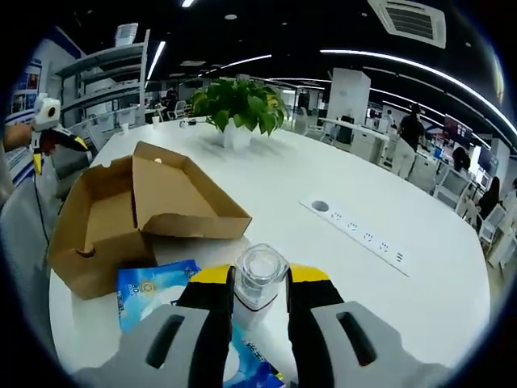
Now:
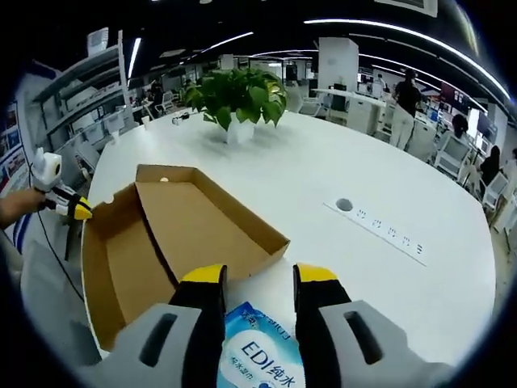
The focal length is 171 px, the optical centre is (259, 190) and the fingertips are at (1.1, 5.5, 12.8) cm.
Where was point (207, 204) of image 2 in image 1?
[191, 189]
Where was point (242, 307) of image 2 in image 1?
[186, 263]
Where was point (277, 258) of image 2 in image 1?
[238, 235]
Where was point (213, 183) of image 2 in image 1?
[200, 170]
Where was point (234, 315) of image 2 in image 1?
[174, 268]
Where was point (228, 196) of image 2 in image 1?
[209, 181]
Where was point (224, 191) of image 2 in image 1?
[207, 177]
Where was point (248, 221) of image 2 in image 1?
[222, 202]
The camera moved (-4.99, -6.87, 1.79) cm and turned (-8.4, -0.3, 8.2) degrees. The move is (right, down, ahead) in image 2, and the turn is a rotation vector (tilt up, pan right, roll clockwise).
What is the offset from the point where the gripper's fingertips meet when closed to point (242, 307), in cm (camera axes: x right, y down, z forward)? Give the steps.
Match in image 1: (186, 263)
Lens distortion: too large to triangulate
Depth by eye ~ 16.6 cm
Right of the camera ~ -2.0 cm
Down from the camera ~ 13.7 cm
Offset = (right, down, depth) - fingertips = (-2.0, 13.7, 16.6) - (1.1, 5.5, 12.8) = (-3.1, 8.2, 3.8) cm
Would closing now pinch that exact spot? no
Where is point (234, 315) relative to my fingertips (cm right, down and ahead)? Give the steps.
Match in image 1: (174, 268)
Lens distortion: too large to triangulate
Depth by eye ~ 15.7 cm
Right of the camera ~ -2.9 cm
Down from the camera ~ 14.4 cm
Offset = (right, down, depth) - fingertips = (-2.9, 14.4, 15.7) - (1.1, 5.5, 12.8) = (-4.0, 8.9, 2.9) cm
Would closing now pinch that exact spot? no
